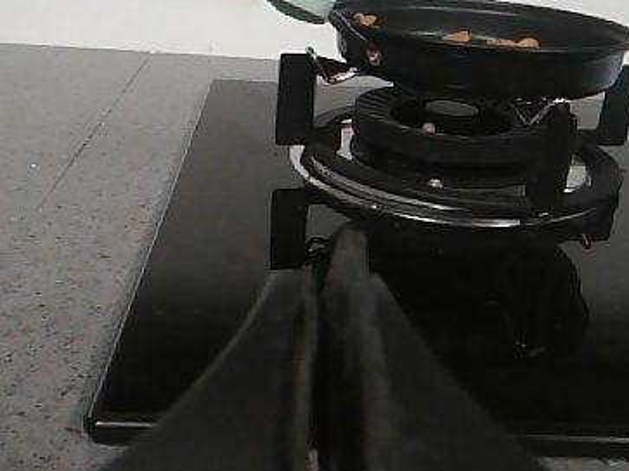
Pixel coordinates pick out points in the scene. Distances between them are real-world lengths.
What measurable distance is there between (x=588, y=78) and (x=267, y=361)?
0.331 meters

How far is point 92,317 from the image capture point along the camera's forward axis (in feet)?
1.051

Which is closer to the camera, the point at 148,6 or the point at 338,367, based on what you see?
the point at 338,367

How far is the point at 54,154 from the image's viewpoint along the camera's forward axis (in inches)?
18.78

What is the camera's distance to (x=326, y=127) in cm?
45.7

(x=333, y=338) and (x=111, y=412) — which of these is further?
(x=111, y=412)

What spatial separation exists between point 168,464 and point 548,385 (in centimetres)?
23.7

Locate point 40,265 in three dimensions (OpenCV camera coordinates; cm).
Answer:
(-11.2, 1.2, 35.6)

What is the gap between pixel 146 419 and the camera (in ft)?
0.861

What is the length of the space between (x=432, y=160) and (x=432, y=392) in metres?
0.339

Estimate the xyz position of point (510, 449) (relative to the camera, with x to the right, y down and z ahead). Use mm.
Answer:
(17, 19, 78)

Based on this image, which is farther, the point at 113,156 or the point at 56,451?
the point at 113,156

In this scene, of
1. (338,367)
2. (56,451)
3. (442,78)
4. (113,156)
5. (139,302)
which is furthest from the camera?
(113,156)

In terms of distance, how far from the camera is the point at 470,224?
1.306ft

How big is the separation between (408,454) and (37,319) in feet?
0.871

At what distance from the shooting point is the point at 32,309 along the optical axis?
1.065ft

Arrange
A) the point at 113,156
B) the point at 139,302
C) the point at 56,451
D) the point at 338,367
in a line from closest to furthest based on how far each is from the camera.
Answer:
the point at 338,367 → the point at 56,451 → the point at 139,302 → the point at 113,156

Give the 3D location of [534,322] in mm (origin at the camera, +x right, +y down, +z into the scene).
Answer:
(83, 33, 325)

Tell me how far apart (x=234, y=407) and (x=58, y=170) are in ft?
1.300

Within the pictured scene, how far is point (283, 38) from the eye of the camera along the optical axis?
72.0 centimetres

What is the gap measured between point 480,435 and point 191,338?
0.231m

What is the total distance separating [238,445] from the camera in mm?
76

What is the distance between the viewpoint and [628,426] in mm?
271
